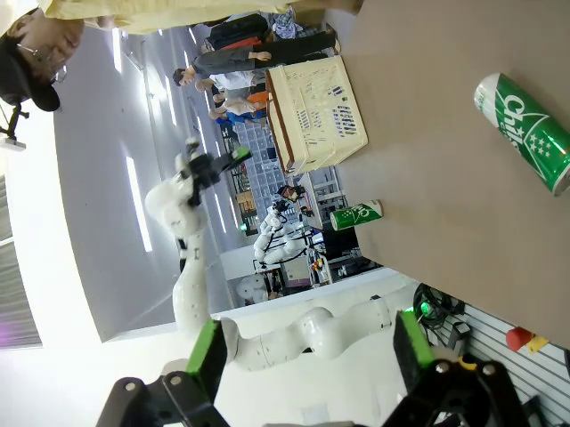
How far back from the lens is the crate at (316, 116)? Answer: 2.4 feet.
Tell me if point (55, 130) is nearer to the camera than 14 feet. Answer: Yep.
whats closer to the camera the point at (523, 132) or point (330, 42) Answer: The point at (523, 132).
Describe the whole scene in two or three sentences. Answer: A sideways view shows a brown tabletop with two green cylindrical containers and a cream plastic basket. A white robot arm reaches in beside the table, and black gripper jaws with green pads are at the edge of the view. People and more white robot equipment are in the brightly lit room behind.
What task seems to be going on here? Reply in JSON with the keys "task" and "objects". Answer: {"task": "robot picking up containers, probably to put them in a basket", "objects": ["green cylindrical containers", "cream plastic basket"]}
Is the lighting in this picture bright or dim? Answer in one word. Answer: Bright
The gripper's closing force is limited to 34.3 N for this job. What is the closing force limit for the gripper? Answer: 34.3 N
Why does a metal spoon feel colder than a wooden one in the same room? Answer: Metal conducts heat away from your hand faster than wood does.
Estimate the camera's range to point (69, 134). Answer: 7.4 feet.
